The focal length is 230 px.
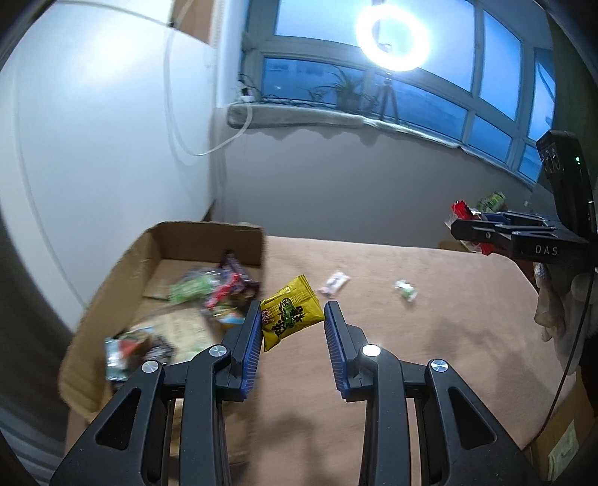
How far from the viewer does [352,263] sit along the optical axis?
13.64 inches

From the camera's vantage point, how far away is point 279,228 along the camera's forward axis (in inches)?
33.49

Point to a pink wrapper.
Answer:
(334, 283)

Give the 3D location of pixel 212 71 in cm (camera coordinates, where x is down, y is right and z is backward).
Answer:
(-51.0, -23.9, -48.4)

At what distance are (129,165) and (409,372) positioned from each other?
1.278 feet

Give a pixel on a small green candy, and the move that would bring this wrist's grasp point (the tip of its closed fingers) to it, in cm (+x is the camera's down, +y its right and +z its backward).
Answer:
[405, 289], offset (2.3, 15.6, -16.4)

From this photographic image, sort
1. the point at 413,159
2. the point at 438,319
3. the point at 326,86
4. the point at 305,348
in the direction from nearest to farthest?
the point at 305,348 → the point at 438,319 → the point at 413,159 → the point at 326,86

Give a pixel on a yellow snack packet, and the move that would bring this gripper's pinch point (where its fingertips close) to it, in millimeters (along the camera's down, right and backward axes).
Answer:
(290, 317), offset (-1, -2, 20)

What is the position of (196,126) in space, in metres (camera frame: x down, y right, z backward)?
(-0.312, -0.252, -0.489)

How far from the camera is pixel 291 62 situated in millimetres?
1043

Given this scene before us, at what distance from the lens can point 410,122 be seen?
126.2cm

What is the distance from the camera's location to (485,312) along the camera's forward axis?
0.273 meters

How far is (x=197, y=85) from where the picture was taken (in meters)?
0.426

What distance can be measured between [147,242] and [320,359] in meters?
0.260

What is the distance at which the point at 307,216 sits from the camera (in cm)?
82.6

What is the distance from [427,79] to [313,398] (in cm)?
179.8

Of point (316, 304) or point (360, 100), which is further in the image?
point (360, 100)

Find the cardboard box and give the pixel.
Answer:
(209, 239)

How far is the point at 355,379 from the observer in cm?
6.7

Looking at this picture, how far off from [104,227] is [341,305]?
0.330 m

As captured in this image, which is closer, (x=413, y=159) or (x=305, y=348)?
(x=305, y=348)

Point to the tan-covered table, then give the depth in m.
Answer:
(436, 324), 0.259 m
